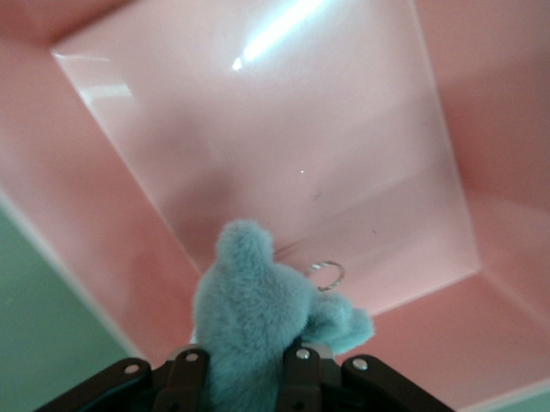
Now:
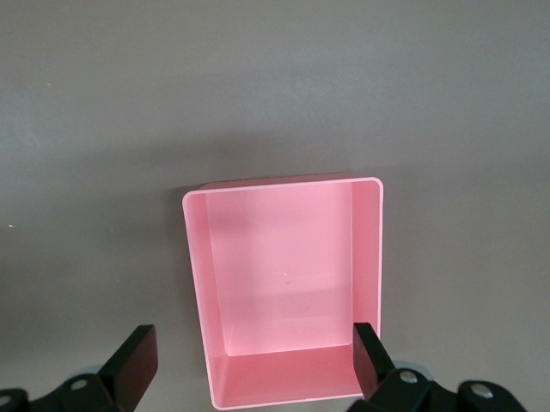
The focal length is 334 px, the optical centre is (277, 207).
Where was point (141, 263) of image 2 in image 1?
[28, 262]
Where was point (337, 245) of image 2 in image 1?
[392, 80]
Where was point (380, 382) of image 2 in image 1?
on the gripper
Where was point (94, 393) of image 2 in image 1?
on the gripper
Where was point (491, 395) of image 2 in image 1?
on the gripper
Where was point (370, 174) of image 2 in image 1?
out of view
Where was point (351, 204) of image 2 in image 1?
out of view
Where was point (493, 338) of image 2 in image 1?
out of view
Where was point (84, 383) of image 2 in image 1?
on the gripper
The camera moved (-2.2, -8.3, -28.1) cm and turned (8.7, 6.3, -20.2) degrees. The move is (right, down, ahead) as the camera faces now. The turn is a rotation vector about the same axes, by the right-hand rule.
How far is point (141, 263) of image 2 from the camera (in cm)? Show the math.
Match in image 1: (28, 262)
Lens distortion: small
Corrected for the turn = (28, 262) rotated by (-8.7, -6.3, 20.2) degrees = (-53, 214)
Shift in x = -53 - 141 = -194 px
Pixels from centre = -53 - 277 = -330 px
Depth = (focal length * move right - pixels from centre * move ahead) / shift = (334 * (-2.2) - (-330) * (-28.1)) / (-194) = (-734.8 - 9273) / (-194) = -10007.8 / (-194) = 51.6 cm
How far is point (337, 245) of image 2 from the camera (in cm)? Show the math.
Match in image 1: (392, 80)
Lens distortion: small
Corrected for the turn = (392, 80) rotated by (-8.7, -6.3, 20.2) degrees = (375, 175)
Shift in y = 175 - 245 = -70 px
Pixels from centre = 175 - 207 = -32 px
Depth = (focal length * move down - pixels from centre * move ahead) / shift = (334 * (-8.3) - (-32) * (-28.1)) / (-70) = (-2772.2 - 899.2) / (-70) = -3671.4 / (-70) = 52.4 cm
